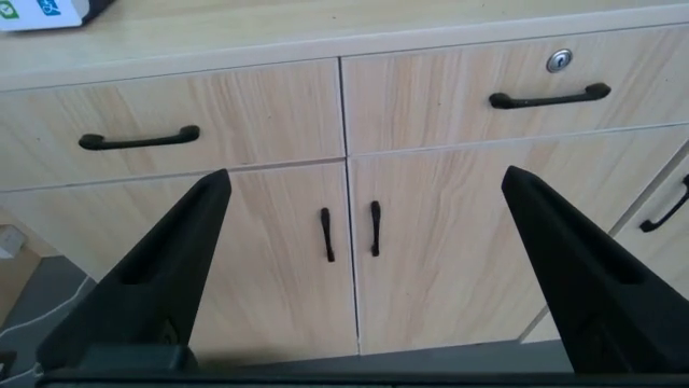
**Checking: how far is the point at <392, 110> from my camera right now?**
41.0 centimeters

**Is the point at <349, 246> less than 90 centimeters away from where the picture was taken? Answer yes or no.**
Yes

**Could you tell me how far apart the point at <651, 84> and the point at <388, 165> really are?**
31.8 centimeters

